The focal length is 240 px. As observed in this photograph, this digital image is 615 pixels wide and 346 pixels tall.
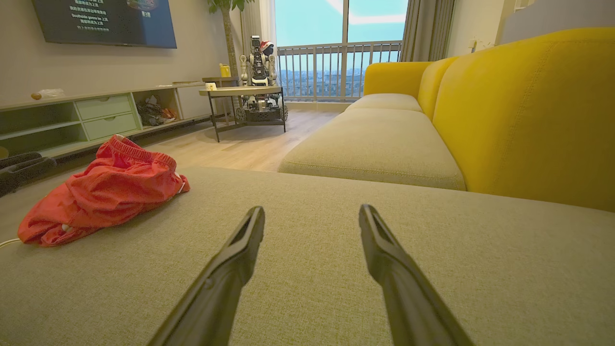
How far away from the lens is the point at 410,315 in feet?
0.201

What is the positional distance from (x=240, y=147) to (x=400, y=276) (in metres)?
2.213

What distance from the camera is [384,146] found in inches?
30.15

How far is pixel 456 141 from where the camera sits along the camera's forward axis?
0.842 metres

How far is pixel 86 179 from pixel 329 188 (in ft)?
1.287

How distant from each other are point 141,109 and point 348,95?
2.925 m

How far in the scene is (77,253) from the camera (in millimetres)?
330

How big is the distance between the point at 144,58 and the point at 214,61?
1072 mm

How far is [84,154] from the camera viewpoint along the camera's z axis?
1.981 m

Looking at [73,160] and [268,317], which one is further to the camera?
[73,160]

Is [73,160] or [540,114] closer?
[540,114]

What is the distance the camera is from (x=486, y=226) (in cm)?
34.0

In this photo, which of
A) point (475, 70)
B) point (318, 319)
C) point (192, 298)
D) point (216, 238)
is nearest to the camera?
point (192, 298)

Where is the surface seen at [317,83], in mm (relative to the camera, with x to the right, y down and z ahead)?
(158, -1854, 4011)

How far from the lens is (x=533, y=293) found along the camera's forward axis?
9.33 inches

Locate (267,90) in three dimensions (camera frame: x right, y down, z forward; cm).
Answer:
(-37.4, -95.4, 220.9)

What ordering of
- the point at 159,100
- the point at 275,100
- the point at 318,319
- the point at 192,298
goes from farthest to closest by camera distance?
the point at 275,100, the point at 159,100, the point at 318,319, the point at 192,298

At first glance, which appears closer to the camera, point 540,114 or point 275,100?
point 540,114

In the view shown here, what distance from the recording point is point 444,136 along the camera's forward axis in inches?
40.95

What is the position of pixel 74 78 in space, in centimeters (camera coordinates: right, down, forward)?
(-191.9, -94.4, 185.5)

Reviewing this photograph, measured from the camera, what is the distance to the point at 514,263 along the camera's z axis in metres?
0.274

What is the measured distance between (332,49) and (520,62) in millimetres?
3764

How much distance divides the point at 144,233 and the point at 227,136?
7.706ft
